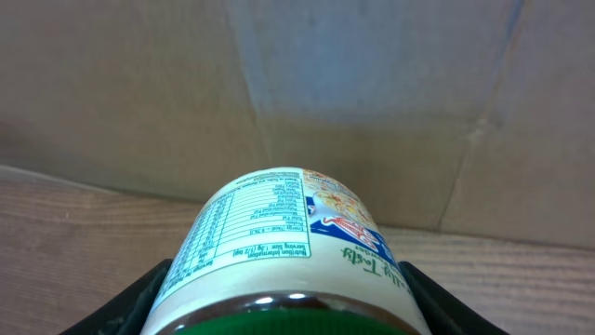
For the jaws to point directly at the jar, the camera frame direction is up.
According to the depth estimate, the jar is six centimetres from the camera.
